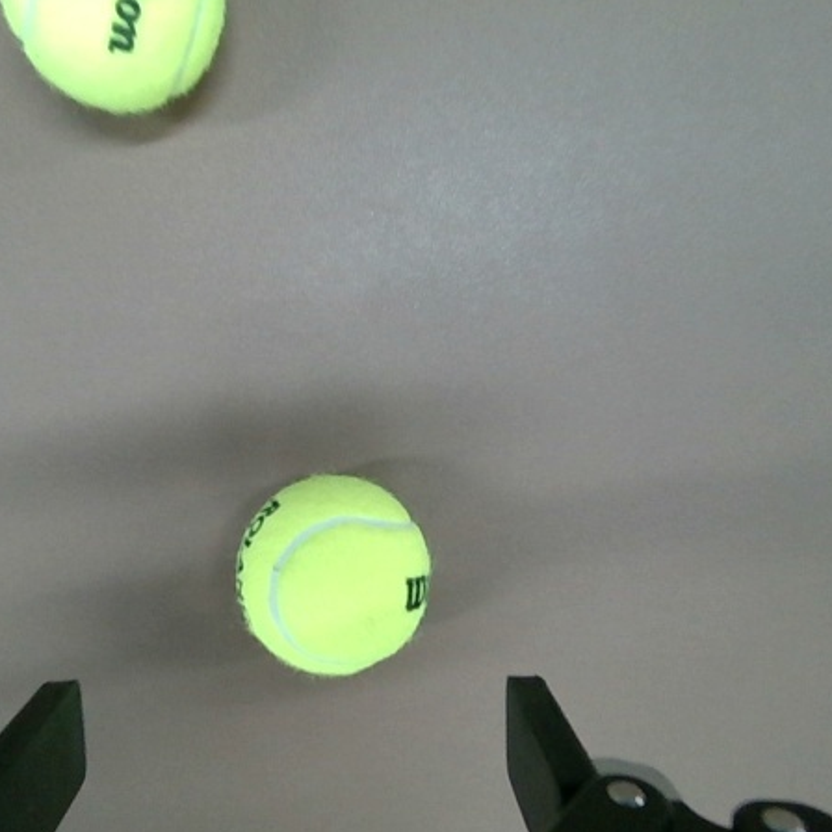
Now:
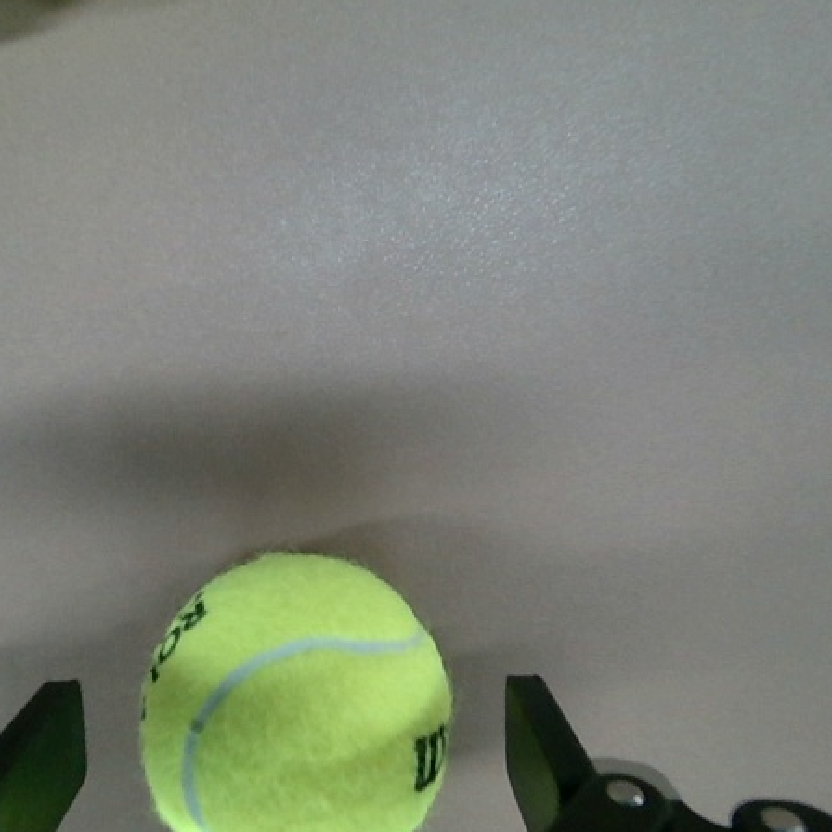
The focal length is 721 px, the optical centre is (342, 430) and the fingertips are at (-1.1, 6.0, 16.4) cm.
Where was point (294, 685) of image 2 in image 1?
[335, 542]
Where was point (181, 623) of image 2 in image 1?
[263, 513]
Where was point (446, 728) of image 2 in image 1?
[427, 579]
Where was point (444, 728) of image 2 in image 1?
[425, 578]
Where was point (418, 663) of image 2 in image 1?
[409, 536]
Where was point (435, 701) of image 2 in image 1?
[419, 559]
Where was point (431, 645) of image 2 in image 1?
[417, 529]
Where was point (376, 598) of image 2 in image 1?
[384, 499]
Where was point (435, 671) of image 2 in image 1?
[419, 541]
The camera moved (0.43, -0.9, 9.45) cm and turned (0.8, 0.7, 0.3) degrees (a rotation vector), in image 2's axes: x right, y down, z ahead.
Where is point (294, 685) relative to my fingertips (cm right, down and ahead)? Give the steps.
In image 1: (335, 542)
Lens distortion: small
Corrected for the turn = (335, 542) rotated by (-0.8, -0.7, -0.3) degrees = (327, 552)
Shift in y = 552 - 685 = -133 px
Pixels from centre = 552 - 430 = 122 px
Depth = (focal length * move down - pixels from centre * move ahead) / shift = (721 * (-0.9) - 122 * 9.45) / (-133) = (-648.9 - 1152.9) / (-133) = -1801.8 / (-133) = 13.5 cm
Right of the camera = (x - centre x) * depth / focal length = (294 - 342) * 13.5 / 721 = -0.9 cm
Down from the camera = (y - centre y) * depth / focal length = (685 - 430) * 13.5 / 721 = 4.8 cm
From the fingertips = (right, down, depth) - fingertips = (-0.9, 4.8, 13.5) - (-1.1, 6.0, 16.4) = (0.2, -1.2, -2.9) cm
If I closed now, would that point be between the fingertips? maybe
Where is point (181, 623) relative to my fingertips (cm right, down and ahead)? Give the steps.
In image 1: (263, 513)
Lens distortion: small
Corrected for the turn = (263, 513) rotated by (-0.8, -0.7, -0.3) degrees = (254, 524)
Shift in y = 524 - 623 = -99 px
Pixels from centre = 524 - 430 = 94 px
Depth = (focal length * move down - pixels from centre * move ahead) / shift = (721 * (-0.9) - 94 * 9.45) / (-99) = (-648.9 - 888.3) / (-99) = -1537.2 / (-99) = 15.5 cm
Right of the camera = (x - centre x) * depth / focal length = (181 - 342) * 15.5 / 721 = -3.5 cm
Down from the camera = (y - centre y) * depth / focal length = (623 - 430) * 15.5 / 721 = 4.1 cm
From the fingertips = (right, down, depth) - fingertips = (-3.5, 4.1, 15.5) - (-1.1, 6.0, 16.4) = (-2.4, -1.9, -0.9) cm
If I closed now, would that point be between the fingertips? no
